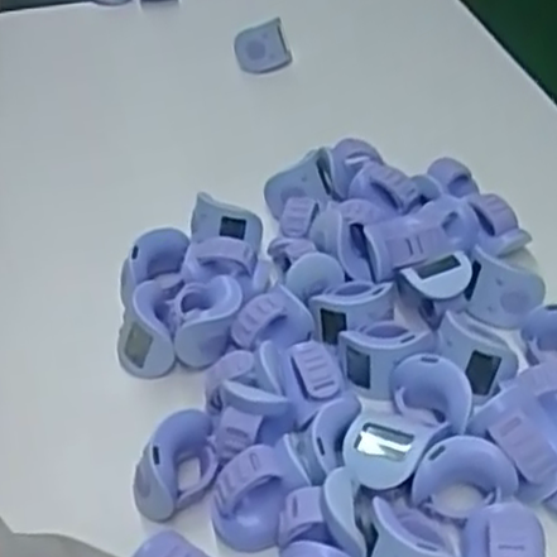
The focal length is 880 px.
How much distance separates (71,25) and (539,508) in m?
0.583

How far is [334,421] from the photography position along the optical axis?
346 mm

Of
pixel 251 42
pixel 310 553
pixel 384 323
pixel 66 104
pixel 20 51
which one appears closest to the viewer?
pixel 310 553

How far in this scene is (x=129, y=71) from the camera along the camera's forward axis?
83.0 centimetres

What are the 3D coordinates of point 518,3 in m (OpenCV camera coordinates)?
(0.329, -0.378, 1.184)

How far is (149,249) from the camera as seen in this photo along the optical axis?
438 millimetres

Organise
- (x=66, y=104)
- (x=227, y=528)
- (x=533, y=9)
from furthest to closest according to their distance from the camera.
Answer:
(x=533, y=9)
(x=66, y=104)
(x=227, y=528)

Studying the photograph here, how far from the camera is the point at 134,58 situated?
81.1 centimetres

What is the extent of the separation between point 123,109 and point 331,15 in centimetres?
23.7

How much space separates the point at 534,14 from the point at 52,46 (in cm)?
73.0

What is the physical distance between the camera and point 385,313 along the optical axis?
39.4 centimetres

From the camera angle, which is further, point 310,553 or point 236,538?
point 236,538

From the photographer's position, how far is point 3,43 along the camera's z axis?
77.3cm

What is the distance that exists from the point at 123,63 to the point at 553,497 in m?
0.614

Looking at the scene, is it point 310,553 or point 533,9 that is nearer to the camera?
point 310,553

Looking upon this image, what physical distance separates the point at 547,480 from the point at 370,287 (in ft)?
0.409

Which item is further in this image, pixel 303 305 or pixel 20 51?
pixel 20 51

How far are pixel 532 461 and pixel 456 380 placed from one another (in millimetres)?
46

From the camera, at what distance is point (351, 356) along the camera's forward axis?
1.271 ft

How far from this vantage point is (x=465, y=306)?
1.340ft

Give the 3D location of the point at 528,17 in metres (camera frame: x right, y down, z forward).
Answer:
(0.354, -0.370, 1.221)

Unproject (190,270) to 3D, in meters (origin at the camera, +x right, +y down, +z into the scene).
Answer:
(-0.043, -0.004, 0.434)

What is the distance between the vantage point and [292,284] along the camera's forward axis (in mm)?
409
